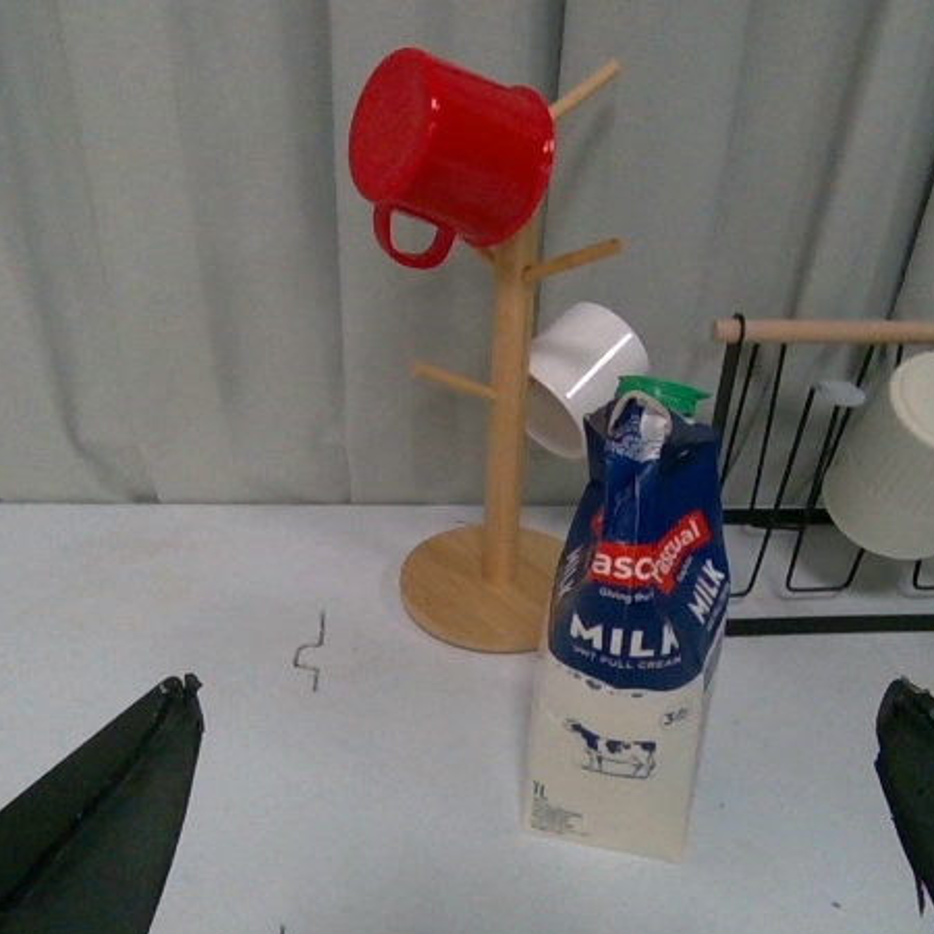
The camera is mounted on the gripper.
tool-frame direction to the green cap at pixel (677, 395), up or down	Down
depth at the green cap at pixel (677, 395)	30.1 centimetres
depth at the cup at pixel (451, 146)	34.8 centimetres
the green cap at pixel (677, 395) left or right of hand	Right
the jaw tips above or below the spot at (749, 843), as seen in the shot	Above
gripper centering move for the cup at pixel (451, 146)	0.7 centimetres to the left and 2.9 centimetres up
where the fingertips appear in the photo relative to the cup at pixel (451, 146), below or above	Below
